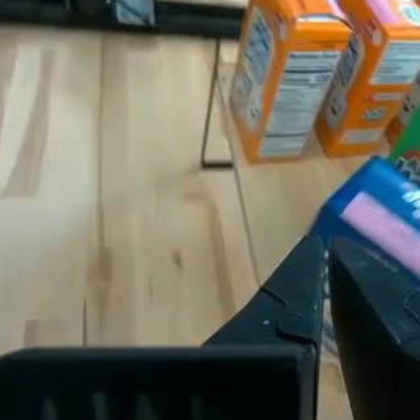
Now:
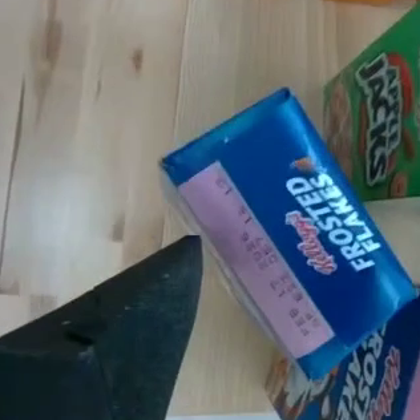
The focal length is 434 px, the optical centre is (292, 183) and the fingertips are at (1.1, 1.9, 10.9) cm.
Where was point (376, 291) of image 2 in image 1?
out of view
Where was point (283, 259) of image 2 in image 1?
out of view
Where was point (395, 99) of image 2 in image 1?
out of view
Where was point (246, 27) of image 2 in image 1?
[284, 187]
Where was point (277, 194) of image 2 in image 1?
[402, 203]
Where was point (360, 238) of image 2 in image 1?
out of view
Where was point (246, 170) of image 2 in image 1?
[379, 193]
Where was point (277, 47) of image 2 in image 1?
[309, 195]
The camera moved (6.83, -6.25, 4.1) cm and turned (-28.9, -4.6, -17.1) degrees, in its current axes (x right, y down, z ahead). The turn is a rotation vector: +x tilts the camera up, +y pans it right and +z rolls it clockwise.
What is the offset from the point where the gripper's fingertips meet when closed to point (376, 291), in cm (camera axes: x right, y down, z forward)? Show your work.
Match in image 1: out of view, so can't triangulate
Depth ≈ 11.5 cm
Right of the camera = (x − centre x) × depth / focal length = (376 − 292) × 11.5 / 434 = 2.2 cm
Down from the camera = (y − centre y) × depth / focal length = (291 − 183) × 11.5 / 434 = 2.9 cm
Offset = (right, down, depth) − fingertips = (2.2, 2.9, 11.5) − (1.1, 1.9, 10.9) = (1.1, 1.0, 0.6) cm
Between the fingers? maybe
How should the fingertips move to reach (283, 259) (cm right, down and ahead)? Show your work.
Match in image 1: out of view, so can't triangulate
Depth ≈ 11.0 cm
Right of the camera = (x − centre x) × depth / focal length = (283 − 292) × 11.0 / 434 = -0.2 cm
Down from the camera = (y − centre y) × depth / focal length = (259 − 183) × 11.0 / 434 = 1.9 cm
Offset = (right, down, depth) − fingertips = (-0.2, 1.9, 11.0) − (1.1, 1.9, 10.9) = (-1.3, 0.0, 0.1) cm
Between the fingers? yes
